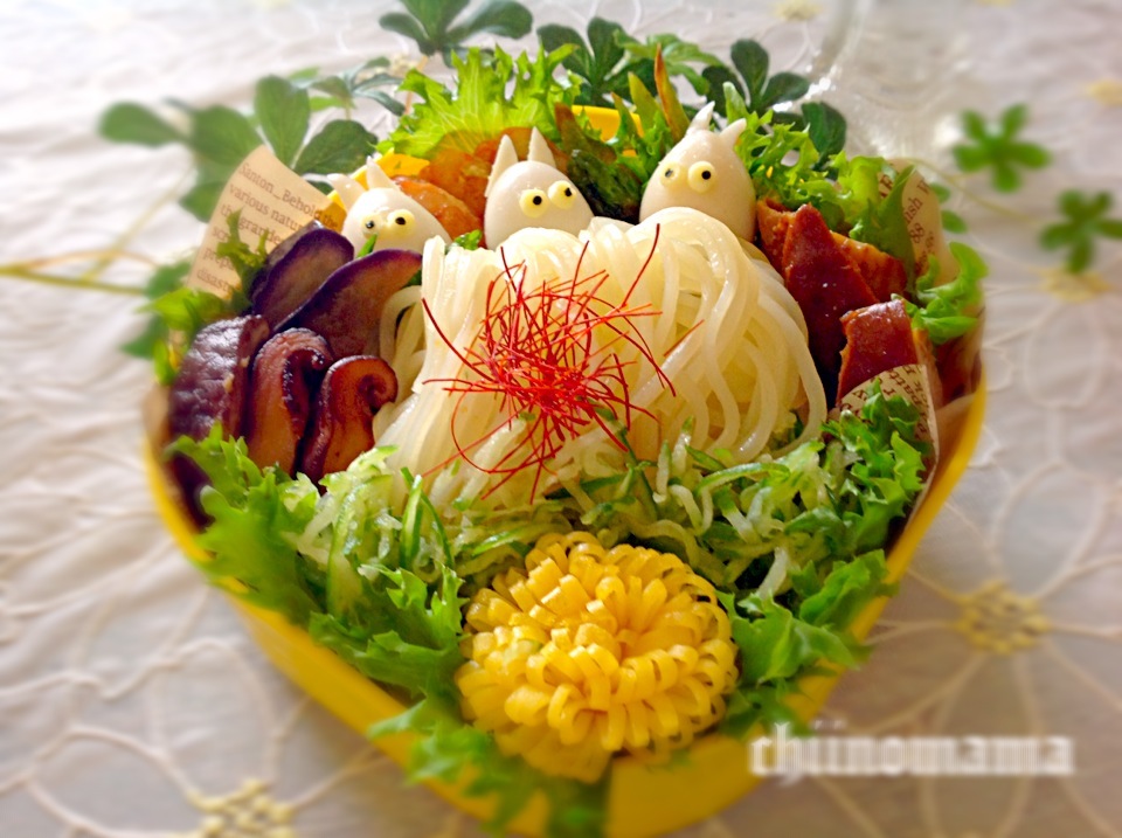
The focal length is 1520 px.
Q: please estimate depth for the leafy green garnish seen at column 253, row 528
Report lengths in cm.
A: Roughly 28.3 cm.
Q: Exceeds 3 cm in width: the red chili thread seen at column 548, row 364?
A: Yes
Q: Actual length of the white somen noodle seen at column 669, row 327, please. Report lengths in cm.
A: Roughly 8.6 cm at its longest.
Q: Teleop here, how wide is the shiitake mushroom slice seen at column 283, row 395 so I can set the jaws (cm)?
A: Close to 1.3 cm.
